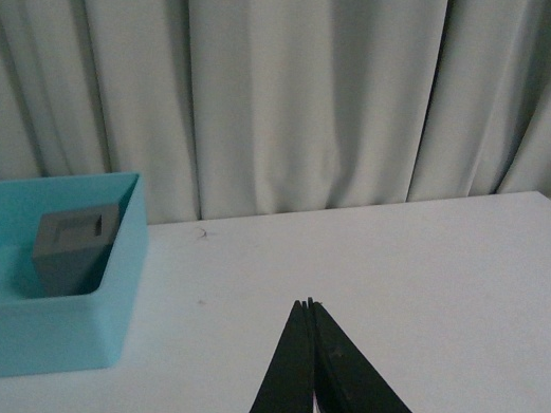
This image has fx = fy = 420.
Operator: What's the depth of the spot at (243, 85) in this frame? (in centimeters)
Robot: Roughly 51.4 cm.
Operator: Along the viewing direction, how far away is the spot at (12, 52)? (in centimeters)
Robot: Roughly 46.3 cm.
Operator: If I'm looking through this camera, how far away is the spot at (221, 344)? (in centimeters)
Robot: Roughly 43.6 cm.
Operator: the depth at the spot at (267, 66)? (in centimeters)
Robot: Roughly 51.4 cm.
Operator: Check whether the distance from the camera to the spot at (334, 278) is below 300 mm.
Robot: No.
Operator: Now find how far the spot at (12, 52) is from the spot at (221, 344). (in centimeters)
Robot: Roughly 40.2 cm.
